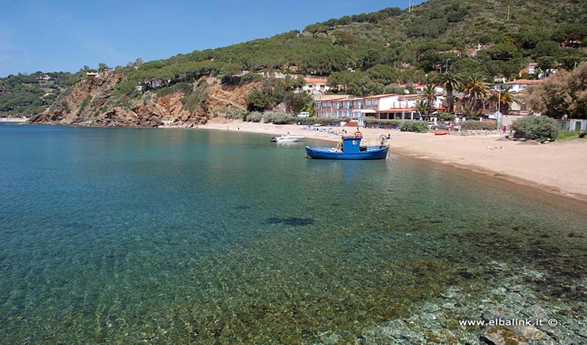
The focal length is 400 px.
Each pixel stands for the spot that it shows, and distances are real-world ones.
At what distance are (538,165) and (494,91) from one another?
42476 millimetres

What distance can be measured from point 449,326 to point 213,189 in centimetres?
1766

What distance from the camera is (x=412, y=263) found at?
1188cm

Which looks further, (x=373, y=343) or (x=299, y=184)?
(x=299, y=184)

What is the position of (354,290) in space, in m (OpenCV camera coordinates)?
(1.55, 3.00, 10.16)

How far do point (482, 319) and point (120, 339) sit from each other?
303 inches

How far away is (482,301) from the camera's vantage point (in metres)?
9.56

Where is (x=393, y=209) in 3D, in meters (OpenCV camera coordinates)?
(4.66, 1.71, 18.61)

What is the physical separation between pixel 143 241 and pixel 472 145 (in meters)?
34.6

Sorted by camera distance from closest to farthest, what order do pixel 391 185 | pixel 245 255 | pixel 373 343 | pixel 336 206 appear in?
pixel 373 343, pixel 245 255, pixel 336 206, pixel 391 185

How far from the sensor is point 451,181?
25.6 meters

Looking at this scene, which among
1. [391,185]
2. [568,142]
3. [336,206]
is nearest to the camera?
[336,206]

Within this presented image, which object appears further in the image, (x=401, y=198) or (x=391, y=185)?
(x=391, y=185)

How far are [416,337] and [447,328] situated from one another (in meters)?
0.82

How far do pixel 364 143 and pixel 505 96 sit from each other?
84.4 ft

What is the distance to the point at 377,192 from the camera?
22.8 meters

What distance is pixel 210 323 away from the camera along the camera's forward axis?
869cm

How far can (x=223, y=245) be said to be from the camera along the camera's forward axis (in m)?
13.6

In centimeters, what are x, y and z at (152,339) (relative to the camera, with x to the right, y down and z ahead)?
(-286, 340, 816)

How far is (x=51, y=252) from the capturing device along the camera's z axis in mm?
13148

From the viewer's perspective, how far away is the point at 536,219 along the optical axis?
16.6 metres

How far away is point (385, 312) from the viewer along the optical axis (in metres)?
9.14

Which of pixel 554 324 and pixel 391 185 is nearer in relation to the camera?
pixel 554 324
